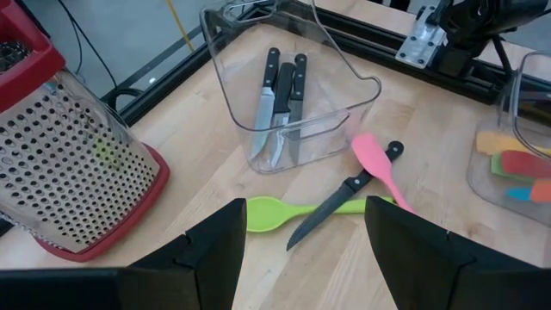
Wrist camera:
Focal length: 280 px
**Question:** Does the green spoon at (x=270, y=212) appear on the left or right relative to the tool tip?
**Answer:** Left

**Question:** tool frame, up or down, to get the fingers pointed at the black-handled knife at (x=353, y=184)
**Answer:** Down

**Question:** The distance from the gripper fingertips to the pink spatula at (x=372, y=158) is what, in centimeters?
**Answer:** 26.6 centimeters

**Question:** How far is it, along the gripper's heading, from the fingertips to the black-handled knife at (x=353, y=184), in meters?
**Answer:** 0.211 meters

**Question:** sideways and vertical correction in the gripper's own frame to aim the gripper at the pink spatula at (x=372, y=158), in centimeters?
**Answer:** Right by 10.8 centimeters, then down by 6.5 centimeters

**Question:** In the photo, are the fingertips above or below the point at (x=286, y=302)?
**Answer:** Above

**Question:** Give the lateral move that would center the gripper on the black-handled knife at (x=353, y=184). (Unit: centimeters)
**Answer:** Right by 8.1 centimeters

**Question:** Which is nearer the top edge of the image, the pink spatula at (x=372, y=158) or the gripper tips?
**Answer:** The pink spatula at (x=372, y=158)

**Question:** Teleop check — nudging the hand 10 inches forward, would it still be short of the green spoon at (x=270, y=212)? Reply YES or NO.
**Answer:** NO

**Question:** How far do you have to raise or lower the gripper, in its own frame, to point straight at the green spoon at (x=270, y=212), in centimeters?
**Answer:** Down by 11.7 centimeters

